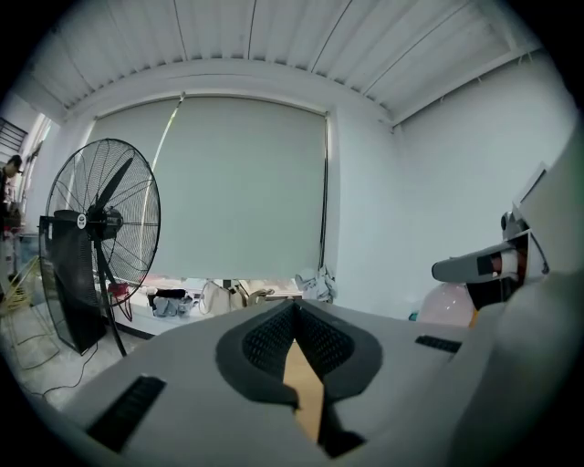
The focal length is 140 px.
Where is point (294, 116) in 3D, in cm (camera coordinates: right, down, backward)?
(2.7, -132.0, -127.0)

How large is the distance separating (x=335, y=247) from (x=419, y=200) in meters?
1.206

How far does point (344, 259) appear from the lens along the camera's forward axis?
1.158 metres

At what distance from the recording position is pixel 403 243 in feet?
4.663

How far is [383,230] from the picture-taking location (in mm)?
1315

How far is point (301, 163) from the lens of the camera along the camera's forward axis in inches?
51.38

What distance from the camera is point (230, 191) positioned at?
1108mm

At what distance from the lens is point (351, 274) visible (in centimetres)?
118.6

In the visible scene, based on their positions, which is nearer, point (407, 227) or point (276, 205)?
point (276, 205)

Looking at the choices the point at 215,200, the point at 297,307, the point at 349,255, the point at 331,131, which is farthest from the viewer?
the point at 331,131

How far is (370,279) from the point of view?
126.0 centimetres

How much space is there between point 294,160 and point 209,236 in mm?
1070

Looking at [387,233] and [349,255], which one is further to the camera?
[387,233]

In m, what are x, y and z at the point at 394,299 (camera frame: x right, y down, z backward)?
(1.288, 0.828, -1.398)

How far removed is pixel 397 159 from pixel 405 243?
1.113 meters

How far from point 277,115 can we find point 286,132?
24.5 cm

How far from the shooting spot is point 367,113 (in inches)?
51.31
